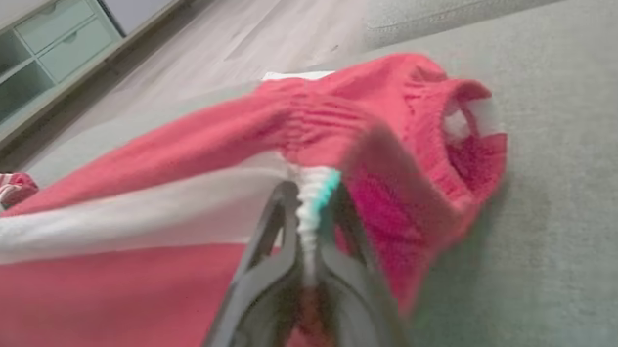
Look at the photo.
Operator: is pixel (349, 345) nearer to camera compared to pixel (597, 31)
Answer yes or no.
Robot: yes
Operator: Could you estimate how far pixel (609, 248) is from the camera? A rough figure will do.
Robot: 175 millimetres
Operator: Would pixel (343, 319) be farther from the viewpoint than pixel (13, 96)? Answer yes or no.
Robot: no
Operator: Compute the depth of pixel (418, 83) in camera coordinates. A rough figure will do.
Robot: 229 millimetres
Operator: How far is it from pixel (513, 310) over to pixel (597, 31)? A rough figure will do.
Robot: 205 millimetres
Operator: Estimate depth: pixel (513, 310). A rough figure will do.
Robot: 175 millimetres
